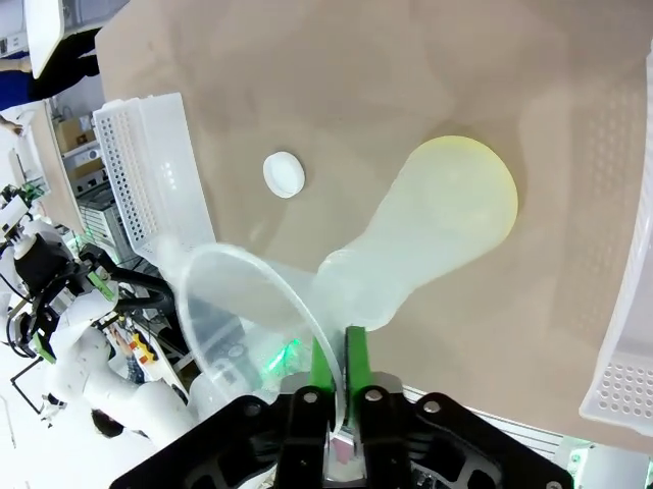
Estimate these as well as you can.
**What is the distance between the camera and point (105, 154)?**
561 mm, roughly.

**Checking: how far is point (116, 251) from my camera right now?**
It's 1482 mm away.

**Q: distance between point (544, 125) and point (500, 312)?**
Somewhere around 183 mm.

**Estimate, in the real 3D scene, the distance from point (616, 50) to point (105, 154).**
Estimated: 716 mm.

